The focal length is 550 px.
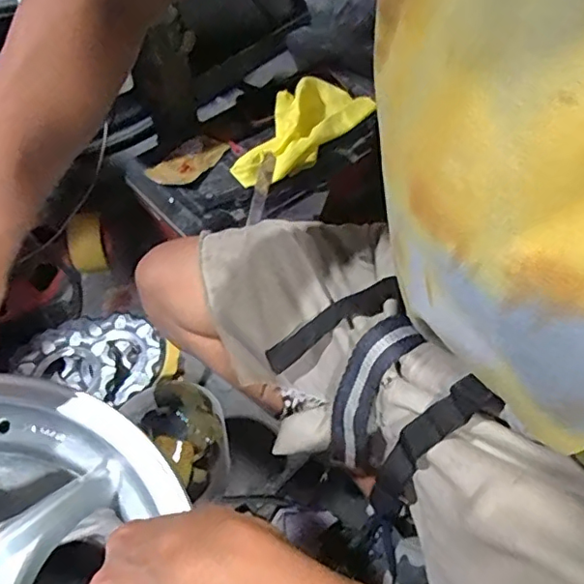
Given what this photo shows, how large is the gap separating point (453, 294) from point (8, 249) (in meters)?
0.306

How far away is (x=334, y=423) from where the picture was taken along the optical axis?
1.648ft

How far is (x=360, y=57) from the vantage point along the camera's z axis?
999mm

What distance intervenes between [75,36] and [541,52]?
28.7 cm

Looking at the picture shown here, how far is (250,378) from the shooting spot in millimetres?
595

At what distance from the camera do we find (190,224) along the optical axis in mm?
728

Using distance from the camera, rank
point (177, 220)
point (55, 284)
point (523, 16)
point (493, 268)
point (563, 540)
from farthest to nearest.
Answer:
point (55, 284) > point (177, 220) > point (563, 540) > point (493, 268) > point (523, 16)

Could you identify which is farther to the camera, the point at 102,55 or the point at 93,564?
the point at 93,564

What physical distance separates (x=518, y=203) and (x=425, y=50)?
0.262ft

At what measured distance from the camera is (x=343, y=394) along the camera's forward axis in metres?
0.476

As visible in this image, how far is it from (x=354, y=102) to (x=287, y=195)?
188 millimetres

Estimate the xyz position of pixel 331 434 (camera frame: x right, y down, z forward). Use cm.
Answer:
(3.7, 13.6, 52.7)

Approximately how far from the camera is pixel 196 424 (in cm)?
70.1

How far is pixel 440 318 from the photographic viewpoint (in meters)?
0.286

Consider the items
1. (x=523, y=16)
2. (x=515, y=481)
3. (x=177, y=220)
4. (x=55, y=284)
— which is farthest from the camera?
(x=55, y=284)

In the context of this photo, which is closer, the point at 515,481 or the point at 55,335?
the point at 515,481

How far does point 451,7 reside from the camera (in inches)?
8.56

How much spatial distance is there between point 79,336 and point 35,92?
498mm

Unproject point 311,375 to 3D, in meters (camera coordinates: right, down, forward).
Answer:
(0.019, 0.082, 0.540)

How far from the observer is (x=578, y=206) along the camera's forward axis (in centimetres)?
19.7

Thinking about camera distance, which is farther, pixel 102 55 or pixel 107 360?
pixel 107 360

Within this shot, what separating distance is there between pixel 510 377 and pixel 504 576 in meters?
0.136

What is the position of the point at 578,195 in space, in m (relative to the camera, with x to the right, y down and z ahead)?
(0.102, -0.034, 0.196)
